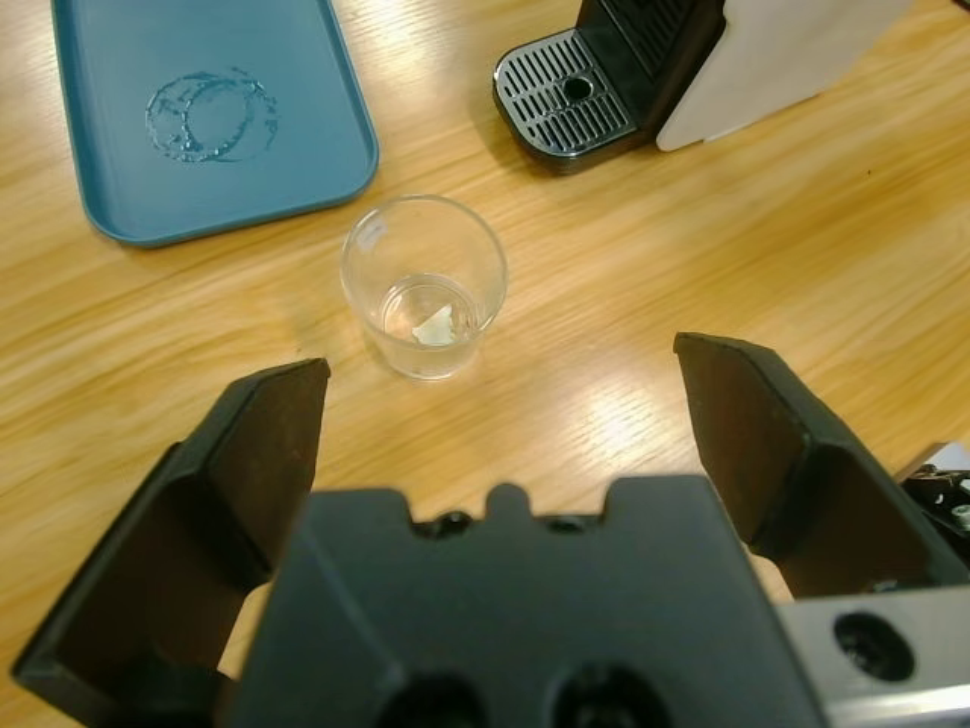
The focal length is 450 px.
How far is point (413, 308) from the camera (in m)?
0.28
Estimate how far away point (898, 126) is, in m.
0.36
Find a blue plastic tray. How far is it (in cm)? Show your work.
Position in the image: (217, 112)
Opposite edges: (69, 129), (355, 80)
Apparent size = √((355 - 69)² + (129 - 80)²) = 290 px
Real size ≈ 17.1 cm
Depth = focal length · real size / apparent size = 450 · 17.1 / 290 = 26.5 cm
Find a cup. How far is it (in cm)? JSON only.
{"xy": [422, 261], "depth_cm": 27.6}
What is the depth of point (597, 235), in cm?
30.2
